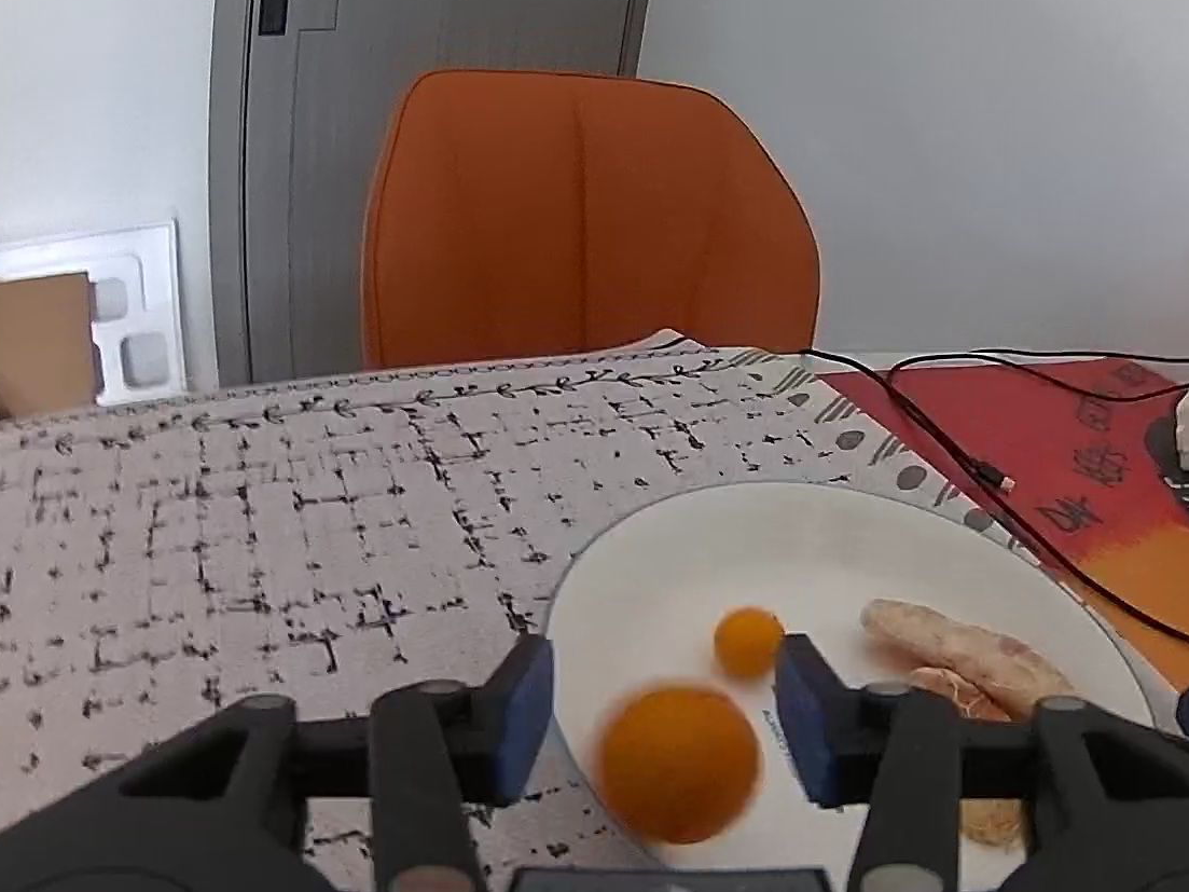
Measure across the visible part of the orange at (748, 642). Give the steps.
True span ≈ 2.4 cm
Edges: (748, 607), (748, 678)
Span in pixels = 678 - 607 = 71 px
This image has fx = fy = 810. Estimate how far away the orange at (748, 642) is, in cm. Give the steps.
Distance from the camera = focal length × true span / span in pixels = 810 × 2.4 / 71 = 27.4 cm
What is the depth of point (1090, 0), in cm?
72.6
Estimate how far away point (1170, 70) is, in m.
0.667
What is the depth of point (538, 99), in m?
0.705
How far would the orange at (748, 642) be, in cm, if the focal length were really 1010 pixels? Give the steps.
Distance from the camera = focal length × true span / span in pixels = 1010 × 2.4 / 71 = 34.1 cm
